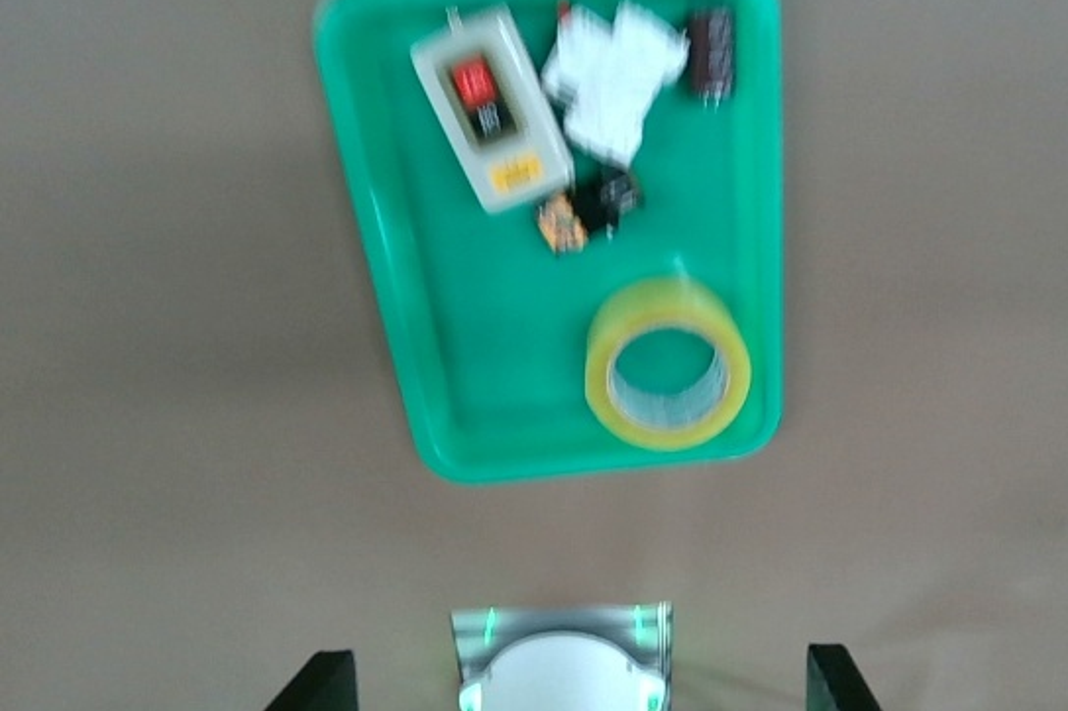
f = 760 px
Would a sleeve tailored to the green tray @ (485, 315) be too loose on the tape?
[1] no [2] yes
2
Which of the green tray @ (485, 315) or the tape would a compact lightbox more easily hold for photographing?
[1] the green tray [2] the tape
2
